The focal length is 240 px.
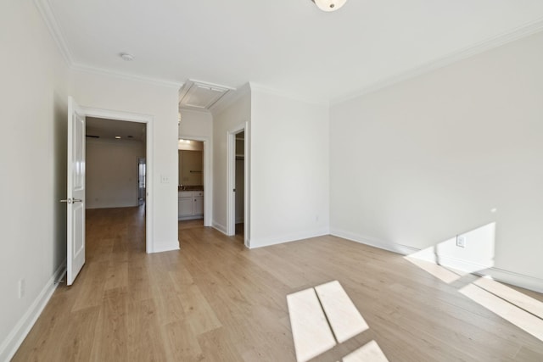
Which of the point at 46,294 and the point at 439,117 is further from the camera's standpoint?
the point at 439,117

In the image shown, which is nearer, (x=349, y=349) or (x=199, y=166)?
(x=349, y=349)

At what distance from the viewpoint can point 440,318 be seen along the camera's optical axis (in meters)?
1.97

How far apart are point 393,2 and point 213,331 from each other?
3111 mm

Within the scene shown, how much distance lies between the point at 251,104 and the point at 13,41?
8.87 feet

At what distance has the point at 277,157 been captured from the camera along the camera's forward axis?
418cm

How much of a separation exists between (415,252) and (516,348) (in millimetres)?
1832

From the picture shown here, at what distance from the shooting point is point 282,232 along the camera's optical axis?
4.25m

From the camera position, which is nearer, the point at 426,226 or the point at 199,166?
the point at 426,226

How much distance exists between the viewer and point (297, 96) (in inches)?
172

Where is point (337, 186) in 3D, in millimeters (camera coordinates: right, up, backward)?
(1300, -101, -4660)

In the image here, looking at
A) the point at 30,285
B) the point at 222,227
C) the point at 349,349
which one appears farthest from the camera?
the point at 222,227

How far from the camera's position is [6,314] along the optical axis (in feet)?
5.05

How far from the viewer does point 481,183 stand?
110 inches

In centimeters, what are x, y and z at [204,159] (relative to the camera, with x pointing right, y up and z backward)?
(-157, 50, -555)

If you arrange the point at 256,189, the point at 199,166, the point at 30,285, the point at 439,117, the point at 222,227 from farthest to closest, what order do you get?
the point at 199,166 > the point at 222,227 > the point at 256,189 > the point at 439,117 > the point at 30,285

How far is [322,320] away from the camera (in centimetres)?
195

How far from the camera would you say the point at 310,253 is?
3650 mm

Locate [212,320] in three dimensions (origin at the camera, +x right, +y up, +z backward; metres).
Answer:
(-0.49, -1.15, -1.94)

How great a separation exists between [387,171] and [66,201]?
13.9 feet

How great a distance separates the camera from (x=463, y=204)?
2928 mm

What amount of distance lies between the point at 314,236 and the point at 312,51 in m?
3.21

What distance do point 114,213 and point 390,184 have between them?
26.7 ft
